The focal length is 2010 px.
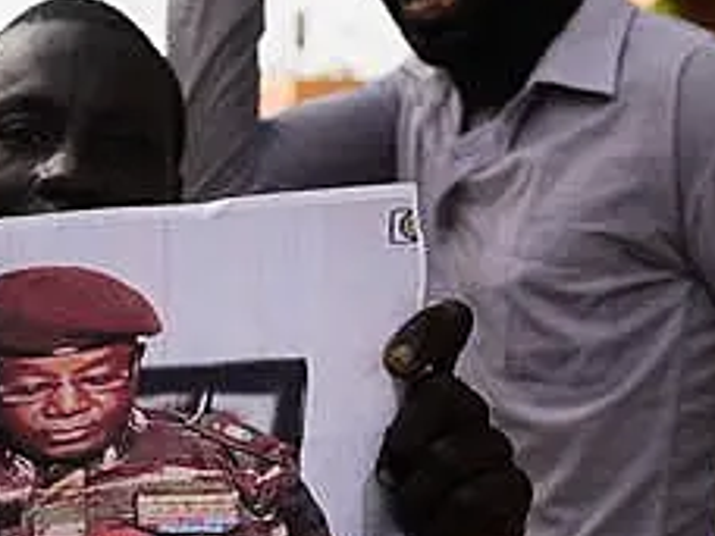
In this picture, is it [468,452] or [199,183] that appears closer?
[468,452]

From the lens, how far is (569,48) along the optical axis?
7.14 feet

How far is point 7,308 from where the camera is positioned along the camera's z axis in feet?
4.32

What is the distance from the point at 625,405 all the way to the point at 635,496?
9 cm

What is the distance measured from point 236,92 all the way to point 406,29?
0.88 ft

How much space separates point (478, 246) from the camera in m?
2.20

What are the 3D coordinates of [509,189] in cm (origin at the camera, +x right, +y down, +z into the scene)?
(16, -8, 219)

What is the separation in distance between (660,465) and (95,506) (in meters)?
0.89

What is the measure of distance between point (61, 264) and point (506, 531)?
0.37m

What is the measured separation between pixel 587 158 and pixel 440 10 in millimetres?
223

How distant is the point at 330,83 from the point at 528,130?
23869 mm

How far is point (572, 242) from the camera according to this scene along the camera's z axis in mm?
2116

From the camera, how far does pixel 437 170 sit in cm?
228

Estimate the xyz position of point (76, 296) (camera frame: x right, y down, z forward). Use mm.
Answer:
(-185, 18, 1321)

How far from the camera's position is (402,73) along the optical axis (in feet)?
8.27

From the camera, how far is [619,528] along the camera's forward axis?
2.08m

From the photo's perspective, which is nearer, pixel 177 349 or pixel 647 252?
pixel 177 349

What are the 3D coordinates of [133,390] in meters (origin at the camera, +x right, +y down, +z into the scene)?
(-0.15, 0.08, 1.35)

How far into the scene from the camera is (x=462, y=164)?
2243 millimetres

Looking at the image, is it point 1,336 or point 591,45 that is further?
point 591,45

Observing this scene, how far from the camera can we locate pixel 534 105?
2192mm
